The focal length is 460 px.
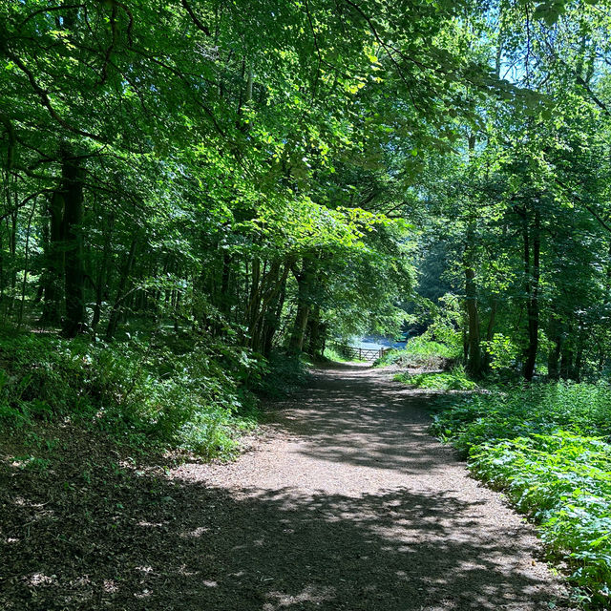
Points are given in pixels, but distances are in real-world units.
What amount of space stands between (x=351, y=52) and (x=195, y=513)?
4534 mm

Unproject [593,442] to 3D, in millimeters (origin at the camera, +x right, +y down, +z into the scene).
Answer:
(3619, 1722, 5723)

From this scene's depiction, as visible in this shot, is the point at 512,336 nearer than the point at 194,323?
No

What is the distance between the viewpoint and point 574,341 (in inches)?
603

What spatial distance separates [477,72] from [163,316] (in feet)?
18.3

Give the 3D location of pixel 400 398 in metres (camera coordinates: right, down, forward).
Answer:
(2.92, 2.87, 14.02)

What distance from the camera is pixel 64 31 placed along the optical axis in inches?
195

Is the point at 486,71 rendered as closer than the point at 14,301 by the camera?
Yes

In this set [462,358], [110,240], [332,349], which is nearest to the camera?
[110,240]

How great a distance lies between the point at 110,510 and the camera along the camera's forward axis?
385 cm

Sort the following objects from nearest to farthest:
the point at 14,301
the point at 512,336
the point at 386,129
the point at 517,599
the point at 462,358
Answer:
the point at 517,599 < the point at 386,129 < the point at 14,301 < the point at 512,336 < the point at 462,358

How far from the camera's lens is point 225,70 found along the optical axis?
30.1 feet

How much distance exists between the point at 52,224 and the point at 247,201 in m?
6.35

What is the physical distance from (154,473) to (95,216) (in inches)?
212

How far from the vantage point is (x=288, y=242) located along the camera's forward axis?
8.40 metres

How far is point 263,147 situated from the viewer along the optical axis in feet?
20.3

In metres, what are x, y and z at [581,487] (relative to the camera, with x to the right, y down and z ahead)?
(2.67, 1.76, 4.40)

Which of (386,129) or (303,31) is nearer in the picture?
(386,129)

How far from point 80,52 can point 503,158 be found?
32.8 ft

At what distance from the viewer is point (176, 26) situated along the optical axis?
260 inches

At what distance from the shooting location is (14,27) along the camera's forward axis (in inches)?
170

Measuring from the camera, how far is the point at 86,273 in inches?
350

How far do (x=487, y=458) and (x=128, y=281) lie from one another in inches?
269
